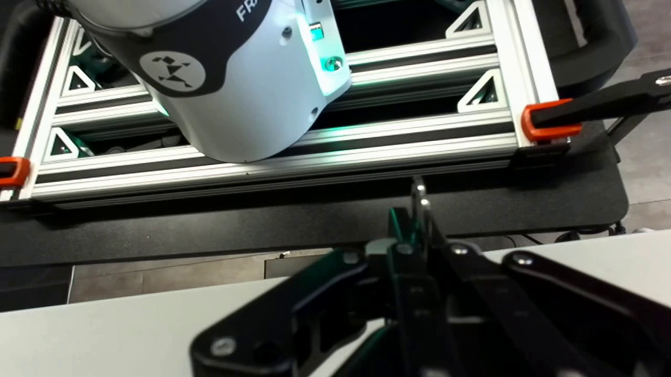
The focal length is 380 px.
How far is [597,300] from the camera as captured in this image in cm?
10.1

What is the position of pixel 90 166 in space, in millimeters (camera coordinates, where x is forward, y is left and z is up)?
(363, 234, 22)

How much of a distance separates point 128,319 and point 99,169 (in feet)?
0.48

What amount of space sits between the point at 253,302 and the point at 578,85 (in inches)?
12.55

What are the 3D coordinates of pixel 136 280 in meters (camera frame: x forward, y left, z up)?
(1.335, 0.702, -0.314)

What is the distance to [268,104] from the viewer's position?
0.28 m

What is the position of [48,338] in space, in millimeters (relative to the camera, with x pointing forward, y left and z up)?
(305, 230, -118)

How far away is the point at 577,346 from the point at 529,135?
0.22 metres

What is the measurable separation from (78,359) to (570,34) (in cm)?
50.0

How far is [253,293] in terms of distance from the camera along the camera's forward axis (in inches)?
11.25

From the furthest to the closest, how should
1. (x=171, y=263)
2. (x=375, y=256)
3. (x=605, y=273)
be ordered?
(x=171, y=263)
(x=605, y=273)
(x=375, y=256)

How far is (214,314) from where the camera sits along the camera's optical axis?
11.27 inches

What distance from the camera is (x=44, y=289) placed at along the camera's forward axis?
1406mm

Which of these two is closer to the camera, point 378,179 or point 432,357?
point 432,357

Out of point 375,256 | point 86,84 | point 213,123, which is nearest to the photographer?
point 375,256

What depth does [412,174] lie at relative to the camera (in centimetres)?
33.0

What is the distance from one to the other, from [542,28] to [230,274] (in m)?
1.14

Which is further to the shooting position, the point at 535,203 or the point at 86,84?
the point at 86,84

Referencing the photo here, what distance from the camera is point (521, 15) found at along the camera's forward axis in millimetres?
330

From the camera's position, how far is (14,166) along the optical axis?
0.37 metres

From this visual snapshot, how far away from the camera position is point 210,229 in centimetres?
35.7

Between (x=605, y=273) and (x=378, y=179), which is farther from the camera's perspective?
(x=378, y=179)

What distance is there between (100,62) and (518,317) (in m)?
0.51
